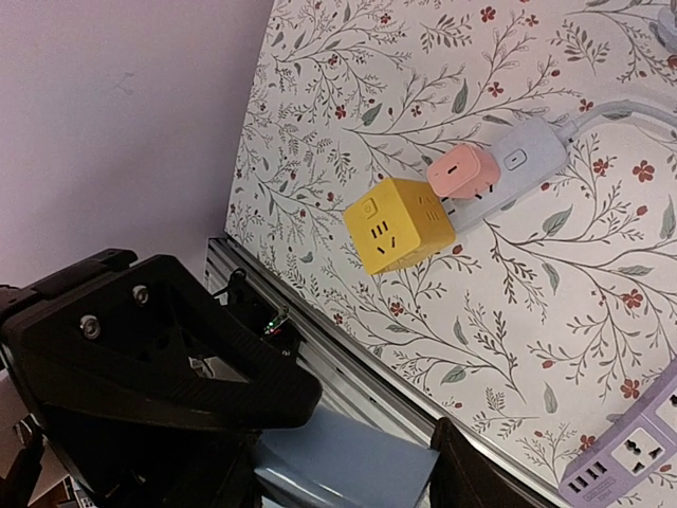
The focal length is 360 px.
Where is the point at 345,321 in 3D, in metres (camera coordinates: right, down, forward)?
(0.006, 0.084, 0.434)

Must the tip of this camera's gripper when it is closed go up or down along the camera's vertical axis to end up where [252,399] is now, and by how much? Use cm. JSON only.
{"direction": "up", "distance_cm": 1.9}

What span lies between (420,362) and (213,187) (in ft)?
1.631

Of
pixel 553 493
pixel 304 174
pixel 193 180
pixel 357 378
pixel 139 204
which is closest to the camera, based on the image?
pixel 553 493

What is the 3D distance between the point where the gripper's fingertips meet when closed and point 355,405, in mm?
366

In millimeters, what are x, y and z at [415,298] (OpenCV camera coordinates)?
(76, 48, 360)

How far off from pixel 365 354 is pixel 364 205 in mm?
207

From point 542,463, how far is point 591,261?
0.627 ft

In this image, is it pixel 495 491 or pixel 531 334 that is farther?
pixel 531 334

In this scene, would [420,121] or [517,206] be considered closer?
[517,206]

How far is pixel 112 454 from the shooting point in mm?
95

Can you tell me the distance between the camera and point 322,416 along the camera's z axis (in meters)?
0.087

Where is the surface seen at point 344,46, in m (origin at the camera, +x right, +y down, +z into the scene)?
(0.005, -0.255, 0.400)

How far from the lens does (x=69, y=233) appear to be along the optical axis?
50.6 cm

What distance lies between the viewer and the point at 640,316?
0.205m

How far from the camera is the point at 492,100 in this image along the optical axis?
28.1cm

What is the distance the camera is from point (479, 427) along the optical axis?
0.310 m

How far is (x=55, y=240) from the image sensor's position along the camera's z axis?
1.619ft

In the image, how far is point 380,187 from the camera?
0.272 meters

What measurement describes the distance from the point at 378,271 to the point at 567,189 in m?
0.167

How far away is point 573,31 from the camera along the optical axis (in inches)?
8.53

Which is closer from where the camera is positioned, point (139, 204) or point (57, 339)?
point (57, 339)

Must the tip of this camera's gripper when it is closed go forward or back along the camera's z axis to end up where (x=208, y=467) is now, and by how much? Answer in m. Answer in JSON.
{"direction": "back", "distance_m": 0.029}

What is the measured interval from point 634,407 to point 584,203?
0.169m

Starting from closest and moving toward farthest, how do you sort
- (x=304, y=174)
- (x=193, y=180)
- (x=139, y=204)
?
(x=304, y=174), (x=139, y=204), (x=193, y=180)

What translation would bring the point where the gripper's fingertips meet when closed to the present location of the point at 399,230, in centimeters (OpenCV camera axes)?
(4.2, -6.8, 17.0)

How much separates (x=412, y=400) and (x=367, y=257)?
0.189 metres
